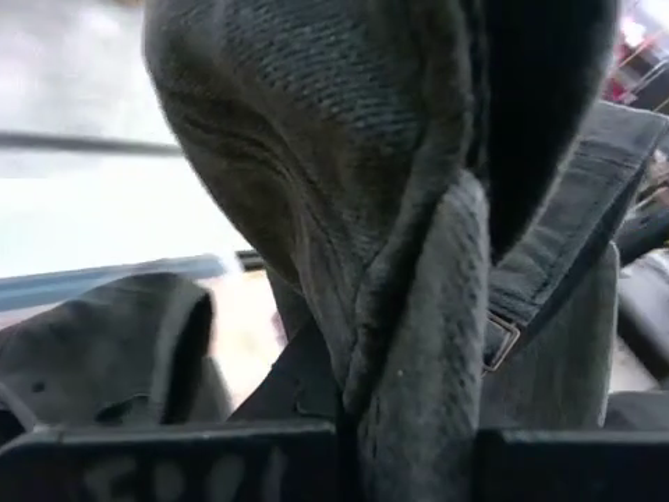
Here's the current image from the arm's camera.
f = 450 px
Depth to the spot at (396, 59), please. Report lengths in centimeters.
6.8

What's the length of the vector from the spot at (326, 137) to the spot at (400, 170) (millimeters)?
13

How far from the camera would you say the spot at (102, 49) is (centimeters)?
210.7

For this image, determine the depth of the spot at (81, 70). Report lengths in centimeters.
192.6

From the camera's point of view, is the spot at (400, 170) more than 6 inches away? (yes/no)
no

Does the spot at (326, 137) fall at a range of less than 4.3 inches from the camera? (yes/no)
yes

